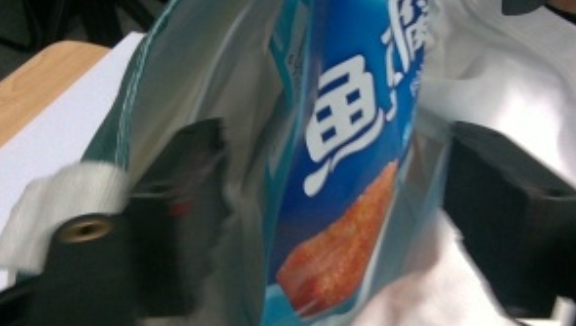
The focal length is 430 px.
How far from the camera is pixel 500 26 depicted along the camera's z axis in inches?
9.88

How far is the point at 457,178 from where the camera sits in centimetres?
9.4

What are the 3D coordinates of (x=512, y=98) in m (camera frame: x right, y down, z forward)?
(0.135, -0.039, 0.250)

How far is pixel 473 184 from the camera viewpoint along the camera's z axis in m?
0.087

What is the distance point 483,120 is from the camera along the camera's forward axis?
9.72 inches

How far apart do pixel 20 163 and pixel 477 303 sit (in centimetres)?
30.5

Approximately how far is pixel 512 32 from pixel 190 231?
0.812 ft

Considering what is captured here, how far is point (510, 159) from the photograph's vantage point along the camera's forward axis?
83 mm

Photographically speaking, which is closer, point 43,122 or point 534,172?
point 534,172

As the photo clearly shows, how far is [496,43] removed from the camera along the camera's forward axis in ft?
0.847

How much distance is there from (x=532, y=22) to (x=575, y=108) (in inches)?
2.20

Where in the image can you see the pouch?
(352, 147)

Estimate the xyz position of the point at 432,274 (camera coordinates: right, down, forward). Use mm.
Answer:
(66, 51, 195)

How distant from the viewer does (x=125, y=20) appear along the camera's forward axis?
1.399m

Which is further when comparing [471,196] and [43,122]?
[43,122]

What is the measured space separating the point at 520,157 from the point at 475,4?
203 mm

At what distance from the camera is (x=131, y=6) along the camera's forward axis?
1260mm

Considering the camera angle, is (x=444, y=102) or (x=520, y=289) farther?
(x=444, y=102)
